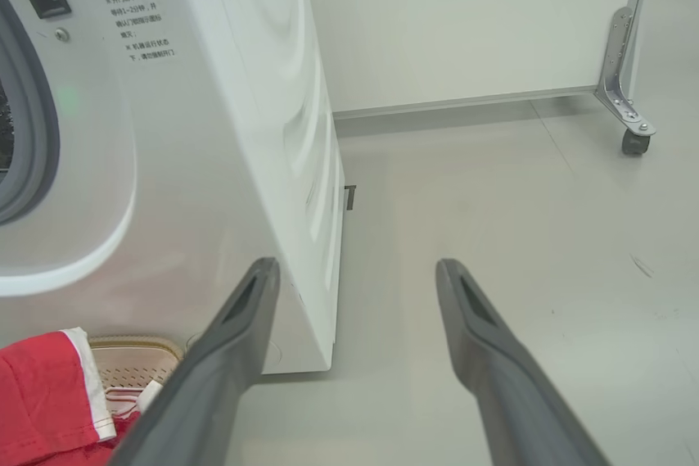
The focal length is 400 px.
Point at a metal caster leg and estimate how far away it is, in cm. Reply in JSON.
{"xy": [609, 88], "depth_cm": 80.4}
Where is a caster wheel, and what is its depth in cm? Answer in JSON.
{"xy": [634, 142], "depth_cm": 71.9}
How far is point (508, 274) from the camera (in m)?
0.586
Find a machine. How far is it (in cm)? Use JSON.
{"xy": [78, 148], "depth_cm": 29.9}
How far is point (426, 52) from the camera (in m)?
0.789
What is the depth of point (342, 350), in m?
0.541
